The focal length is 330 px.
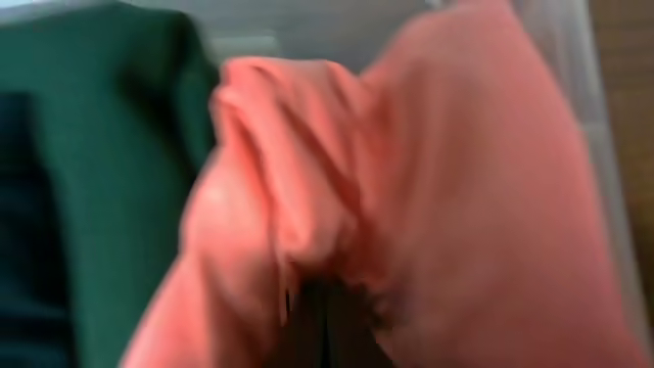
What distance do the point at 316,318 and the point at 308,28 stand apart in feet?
0.847

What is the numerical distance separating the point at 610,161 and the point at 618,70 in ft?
0.230

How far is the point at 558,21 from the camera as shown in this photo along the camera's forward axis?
23.8 centimetres

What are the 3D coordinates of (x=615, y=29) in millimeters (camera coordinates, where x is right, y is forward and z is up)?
(207, 233, 109)

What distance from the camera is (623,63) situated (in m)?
0.224

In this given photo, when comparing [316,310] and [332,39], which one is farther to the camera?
[332,39]

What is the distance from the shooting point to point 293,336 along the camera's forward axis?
0.061 meters

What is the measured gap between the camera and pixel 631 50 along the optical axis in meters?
0.226

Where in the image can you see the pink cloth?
(459, 184)

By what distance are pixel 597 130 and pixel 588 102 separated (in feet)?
0.068

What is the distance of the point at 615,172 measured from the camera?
0.200 meters

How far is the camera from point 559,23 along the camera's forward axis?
238 mm

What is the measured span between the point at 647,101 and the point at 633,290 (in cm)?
12.4

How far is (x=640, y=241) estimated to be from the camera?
18.7cm

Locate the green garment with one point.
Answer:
[112,122]

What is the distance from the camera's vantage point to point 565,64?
0.227 m

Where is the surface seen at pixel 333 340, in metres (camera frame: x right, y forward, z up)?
(0.002, 0.062, -0.030)

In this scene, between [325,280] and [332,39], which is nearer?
[325,280]
